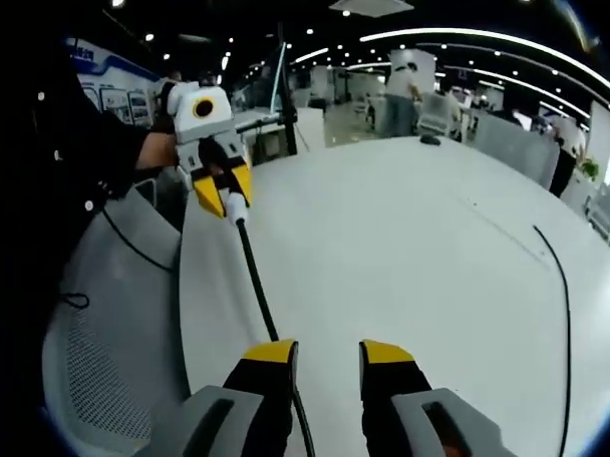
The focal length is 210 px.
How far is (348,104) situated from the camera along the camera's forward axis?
4.687m

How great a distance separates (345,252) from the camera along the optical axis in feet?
0.999

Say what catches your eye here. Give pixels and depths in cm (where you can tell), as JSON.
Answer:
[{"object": "cable", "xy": [257, 282]}, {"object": "gland", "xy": [234, 211], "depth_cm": 18.2}]

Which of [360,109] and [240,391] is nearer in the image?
[240,391]

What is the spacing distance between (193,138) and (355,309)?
0.954 ft

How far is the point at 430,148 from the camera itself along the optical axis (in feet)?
2.273

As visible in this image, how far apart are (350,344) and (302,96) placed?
10.039 ft

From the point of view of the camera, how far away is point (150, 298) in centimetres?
23.8

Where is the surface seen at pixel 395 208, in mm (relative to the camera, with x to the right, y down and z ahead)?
(172, -39, 379)

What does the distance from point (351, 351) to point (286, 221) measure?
25.3 cm

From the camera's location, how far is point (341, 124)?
4.313 meters

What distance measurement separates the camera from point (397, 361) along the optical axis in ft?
0.234

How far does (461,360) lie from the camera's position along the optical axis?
0.146 metres

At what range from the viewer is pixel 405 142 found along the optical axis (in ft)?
2.483

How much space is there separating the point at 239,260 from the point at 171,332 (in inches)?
6.17

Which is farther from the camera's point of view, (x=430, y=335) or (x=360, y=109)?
(x=360, y=109)

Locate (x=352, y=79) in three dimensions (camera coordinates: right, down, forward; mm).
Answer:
(1166, -3922, 4474)

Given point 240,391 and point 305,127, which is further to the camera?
point 305,127
